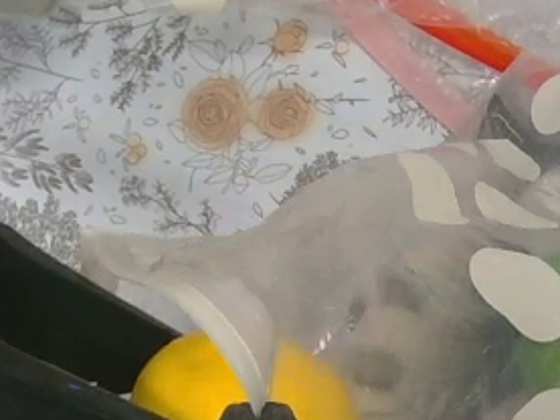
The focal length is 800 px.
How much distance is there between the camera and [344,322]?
170 millimetres

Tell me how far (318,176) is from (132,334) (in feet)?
0.590

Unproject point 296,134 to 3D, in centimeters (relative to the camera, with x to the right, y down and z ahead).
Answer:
(0.8, -3.8, 41.5)

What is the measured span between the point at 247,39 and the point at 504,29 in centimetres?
13.5

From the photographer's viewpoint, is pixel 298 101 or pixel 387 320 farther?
pixel 298 101

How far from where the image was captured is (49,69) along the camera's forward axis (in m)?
0.486

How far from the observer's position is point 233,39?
43.8 centimetres

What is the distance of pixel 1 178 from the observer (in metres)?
0.489

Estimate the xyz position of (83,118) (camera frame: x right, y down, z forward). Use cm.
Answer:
(-11.4, -5.2, 47.0)

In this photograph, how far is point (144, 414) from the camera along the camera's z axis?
0.601 ft

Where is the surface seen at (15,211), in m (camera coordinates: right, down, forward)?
(-0.160, 0.001, 0.481)

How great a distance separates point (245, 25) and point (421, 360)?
298 millimetres

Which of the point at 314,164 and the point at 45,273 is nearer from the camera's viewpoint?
the point at 45,273

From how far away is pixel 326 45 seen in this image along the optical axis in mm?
415

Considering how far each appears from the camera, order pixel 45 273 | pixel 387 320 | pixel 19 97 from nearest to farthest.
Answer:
pixel 387 320
pixel 45 273
pixel 19 97

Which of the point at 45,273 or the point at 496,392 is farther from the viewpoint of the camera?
the point at 45,273

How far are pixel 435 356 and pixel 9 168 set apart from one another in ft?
1.231

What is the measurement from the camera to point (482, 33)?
0.365m

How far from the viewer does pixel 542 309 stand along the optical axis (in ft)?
0.622

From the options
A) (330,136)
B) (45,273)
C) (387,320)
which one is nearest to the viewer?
(387,320)

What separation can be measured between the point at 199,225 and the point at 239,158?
0.041 metres

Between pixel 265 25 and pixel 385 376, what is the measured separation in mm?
296

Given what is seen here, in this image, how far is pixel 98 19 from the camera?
47.6 cm
